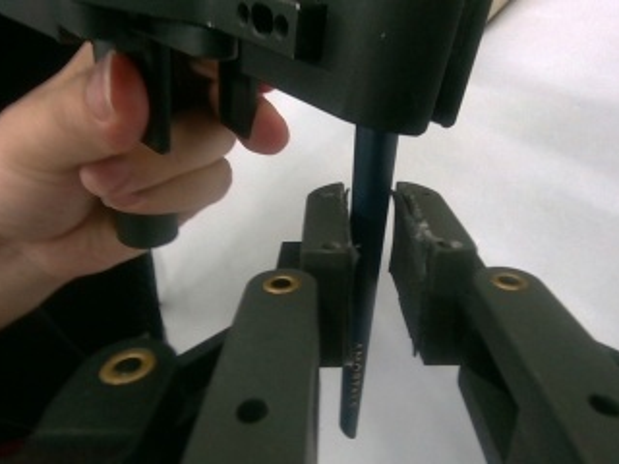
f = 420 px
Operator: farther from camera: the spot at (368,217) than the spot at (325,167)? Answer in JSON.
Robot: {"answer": false}
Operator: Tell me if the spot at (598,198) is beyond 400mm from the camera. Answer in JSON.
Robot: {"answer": false}
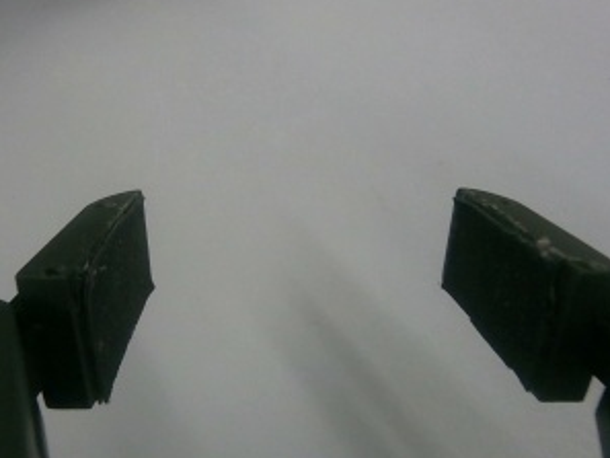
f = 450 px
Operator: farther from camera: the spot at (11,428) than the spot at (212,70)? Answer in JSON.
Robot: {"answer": false}
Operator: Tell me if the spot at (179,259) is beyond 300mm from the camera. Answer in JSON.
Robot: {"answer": false}
